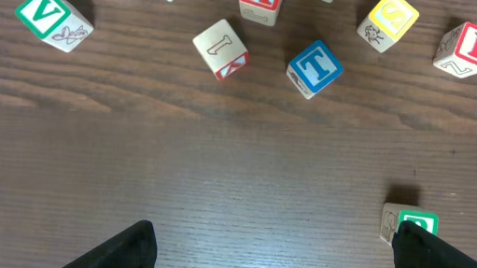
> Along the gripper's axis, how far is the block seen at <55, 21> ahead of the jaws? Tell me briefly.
The block seen at <55, 21>: 158 mm.
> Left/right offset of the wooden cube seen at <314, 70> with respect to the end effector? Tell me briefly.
Approximately 31 mm to the right.
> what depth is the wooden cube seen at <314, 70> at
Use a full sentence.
The camera is 224 mm from the wooden cube seen at <314, 70>.
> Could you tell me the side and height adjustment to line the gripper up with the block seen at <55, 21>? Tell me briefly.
Move 156 mm to the left and 49 mm up.
